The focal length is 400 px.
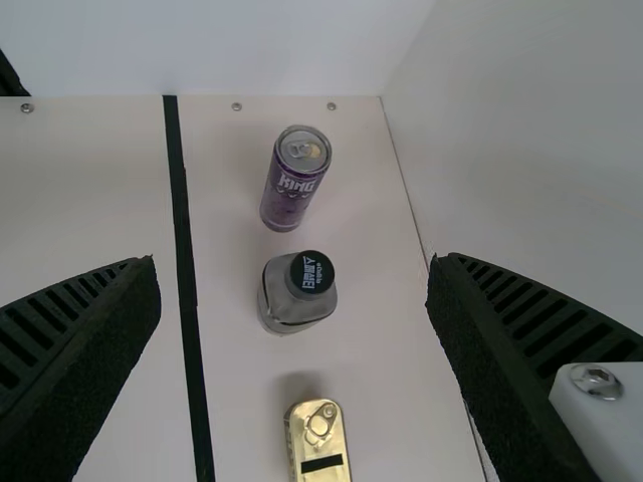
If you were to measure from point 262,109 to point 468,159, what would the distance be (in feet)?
0.96

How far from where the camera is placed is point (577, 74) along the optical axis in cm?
31.6

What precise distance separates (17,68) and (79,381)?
53.6 cm

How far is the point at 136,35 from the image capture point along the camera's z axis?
0.44m

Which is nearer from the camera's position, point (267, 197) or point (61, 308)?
point (61, 308)

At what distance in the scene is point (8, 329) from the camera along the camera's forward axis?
77mm

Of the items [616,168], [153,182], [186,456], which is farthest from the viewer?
[153,182]

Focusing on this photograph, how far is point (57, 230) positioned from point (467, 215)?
1.544ft

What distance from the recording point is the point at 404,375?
482 millimetres

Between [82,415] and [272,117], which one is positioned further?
[272,117]

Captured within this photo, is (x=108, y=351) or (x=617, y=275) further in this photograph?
(x=617, y=275)

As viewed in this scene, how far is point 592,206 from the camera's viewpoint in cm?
31.8

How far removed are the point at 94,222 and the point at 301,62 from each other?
331 mm

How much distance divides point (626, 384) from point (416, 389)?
45.4cm

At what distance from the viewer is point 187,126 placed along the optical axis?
52.7cm

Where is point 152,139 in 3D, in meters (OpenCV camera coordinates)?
(-0.220, -0.131, 0.508)

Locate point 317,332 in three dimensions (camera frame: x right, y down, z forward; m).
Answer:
(-0.005, 0.111, 0.475)

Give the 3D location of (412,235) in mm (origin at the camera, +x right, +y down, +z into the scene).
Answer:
(126, -7, 554)

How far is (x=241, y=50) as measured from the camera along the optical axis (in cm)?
49.2

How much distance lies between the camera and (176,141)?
516 mm

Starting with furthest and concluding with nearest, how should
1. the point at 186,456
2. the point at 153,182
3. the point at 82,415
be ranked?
the point at 153,182, the point at 186,456, the point at 82,415

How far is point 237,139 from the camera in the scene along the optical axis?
0.54 metres

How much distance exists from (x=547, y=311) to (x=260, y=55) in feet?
1.67
